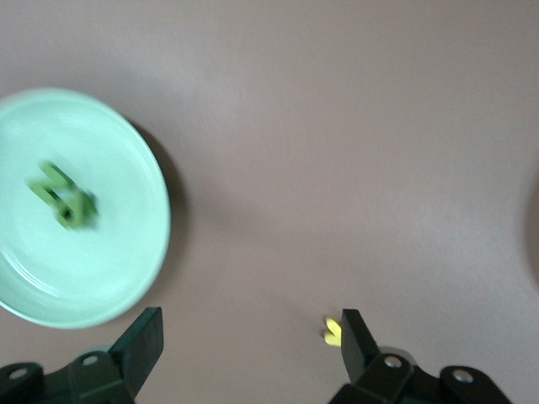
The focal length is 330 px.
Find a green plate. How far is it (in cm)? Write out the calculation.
Location: (126, 279)
Edge pixels: (85, 95), (85, 326)
Size in pixels = 326 − 95 = 231 px
Actual size ≈ 19.4 cm
Distance = focal length × actual size / size in pixels = 330 × 19.4 / 231 = 27.7 cm
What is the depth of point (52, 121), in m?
0.285
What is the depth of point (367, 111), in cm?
27.0
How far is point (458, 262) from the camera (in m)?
0.274
